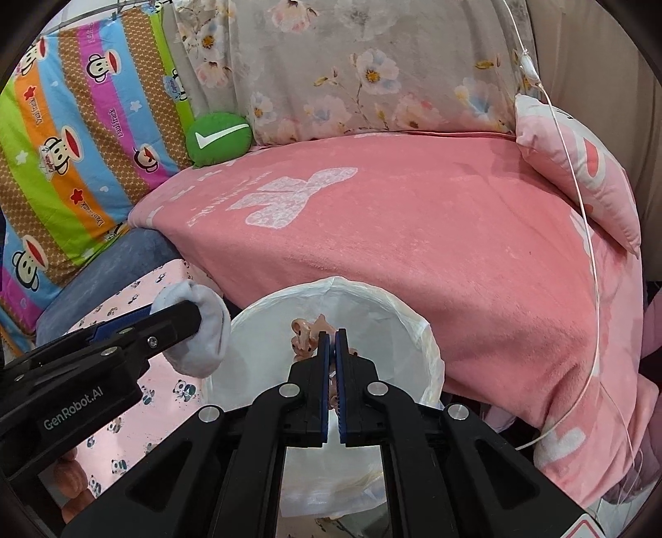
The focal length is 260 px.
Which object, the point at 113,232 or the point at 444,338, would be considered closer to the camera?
the point at 444,338

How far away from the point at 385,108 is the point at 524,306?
80.1cm

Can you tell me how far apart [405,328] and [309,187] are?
0.373 metres

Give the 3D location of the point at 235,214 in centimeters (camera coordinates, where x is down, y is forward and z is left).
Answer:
(-12.9, 47.8, 19.5)

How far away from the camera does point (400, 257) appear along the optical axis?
29.7cm

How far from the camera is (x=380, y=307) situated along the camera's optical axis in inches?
11.41

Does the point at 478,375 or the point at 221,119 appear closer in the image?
the point at 478,375

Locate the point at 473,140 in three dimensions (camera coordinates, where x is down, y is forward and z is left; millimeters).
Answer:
(-406, 589, -413)

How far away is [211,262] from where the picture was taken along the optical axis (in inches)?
21.19

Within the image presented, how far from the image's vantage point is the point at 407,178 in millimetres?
454

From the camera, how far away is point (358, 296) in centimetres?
30.4

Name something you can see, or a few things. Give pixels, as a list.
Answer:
- pink pillow (579,166)
- small pink-brown scrap (304,331)
- white cable (593,270)

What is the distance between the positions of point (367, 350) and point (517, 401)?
0.739 ft

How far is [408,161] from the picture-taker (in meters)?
0.527

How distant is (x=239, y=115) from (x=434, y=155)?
3.406ft

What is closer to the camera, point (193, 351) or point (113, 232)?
point (193, 351)

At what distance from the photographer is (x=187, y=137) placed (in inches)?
39.58

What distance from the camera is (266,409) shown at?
6.8cm
